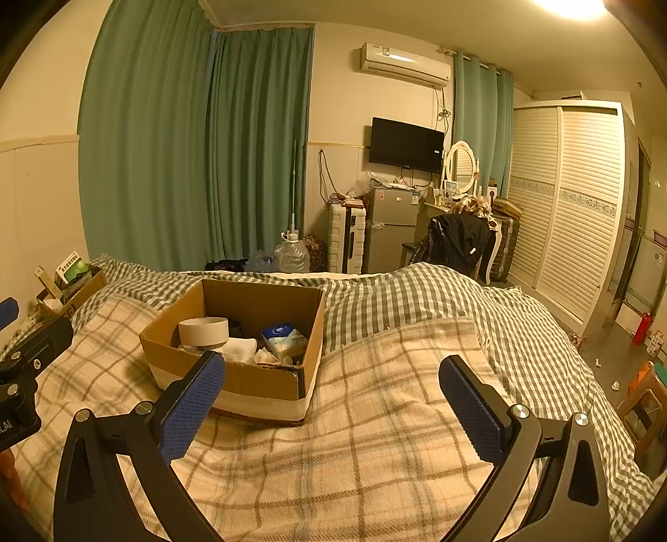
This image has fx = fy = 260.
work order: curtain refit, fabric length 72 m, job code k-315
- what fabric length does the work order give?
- 72 m
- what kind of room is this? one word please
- bedroom
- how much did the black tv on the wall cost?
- i can't tell its price from a photo.
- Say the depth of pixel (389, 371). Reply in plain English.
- It's 31.6 cm away.
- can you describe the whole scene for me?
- a bed with plaid and checkered covers fills the foreground, with an open cardboard box of odds and ends sitting on it and dark gripper jaws at the front. behind it are long green curtains, a wall-mounted air conditioner, a black tv and a white wardrobe with slatted sliding doors.
